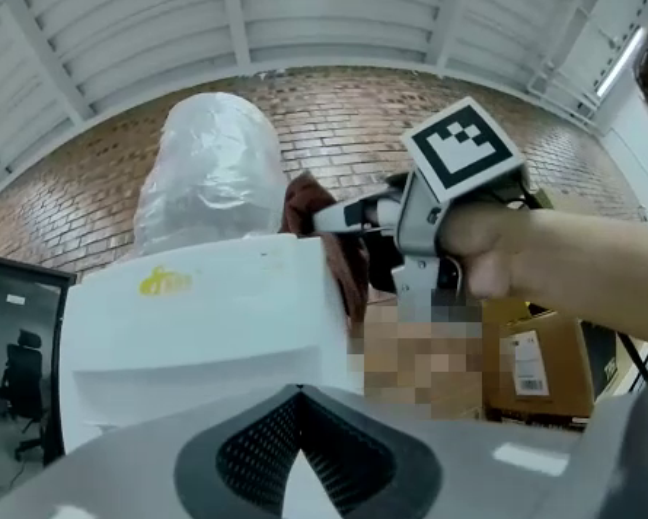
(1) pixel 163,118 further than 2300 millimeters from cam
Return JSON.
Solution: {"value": false}
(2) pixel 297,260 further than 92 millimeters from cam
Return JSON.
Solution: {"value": true}
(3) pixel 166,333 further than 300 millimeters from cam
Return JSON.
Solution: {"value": false}
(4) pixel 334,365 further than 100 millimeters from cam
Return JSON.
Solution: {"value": true}
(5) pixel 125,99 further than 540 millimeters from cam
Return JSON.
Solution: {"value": true}
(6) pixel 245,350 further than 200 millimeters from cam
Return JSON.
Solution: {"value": false}
